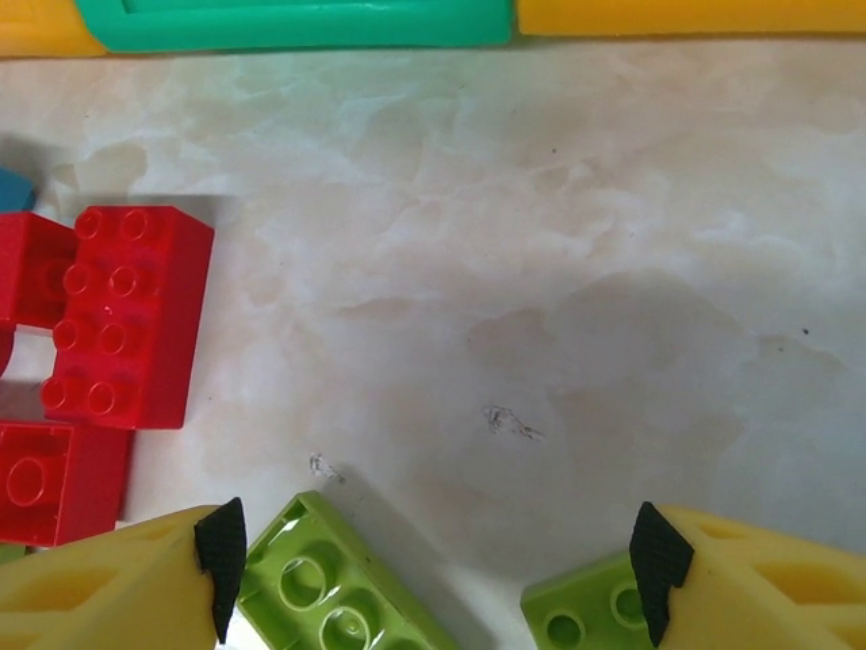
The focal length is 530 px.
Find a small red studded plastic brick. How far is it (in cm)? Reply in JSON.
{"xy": [37, 247], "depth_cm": 14.9}
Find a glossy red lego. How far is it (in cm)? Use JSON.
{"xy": [127, 331], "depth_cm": 14.3}
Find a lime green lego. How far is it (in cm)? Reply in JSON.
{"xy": [317, 589], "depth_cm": 13.3}
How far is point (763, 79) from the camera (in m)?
0.138
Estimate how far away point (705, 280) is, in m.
0.133
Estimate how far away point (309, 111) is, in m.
0.169
